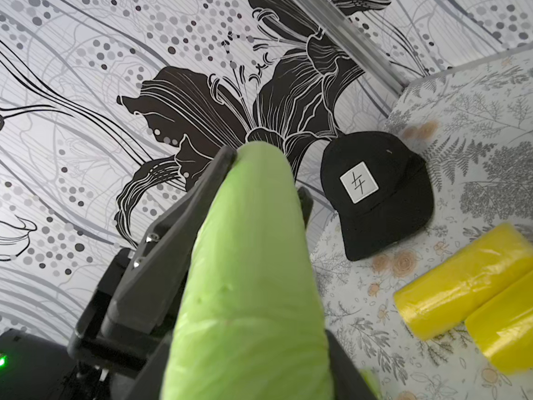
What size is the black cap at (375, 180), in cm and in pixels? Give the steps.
Physical size ≈ 18.1 cm
Edge pixels: (359, 132), (396, 241)
Apparent size = √((396 − 359)² + (241 − 132)²) = 115 px
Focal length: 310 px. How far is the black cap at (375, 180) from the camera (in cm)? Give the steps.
Distance from the camera = focal length × physical size / apparent size = 310 × 18.1 / 115 = 48.8 cm
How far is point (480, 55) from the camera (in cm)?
55.7
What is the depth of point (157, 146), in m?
0.608
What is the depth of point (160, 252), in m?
0.133
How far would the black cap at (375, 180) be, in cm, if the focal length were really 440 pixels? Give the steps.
Distance from the camera = focal length × physical size / apparent size = 440 × 18.1 / 115 = 69.3 cm
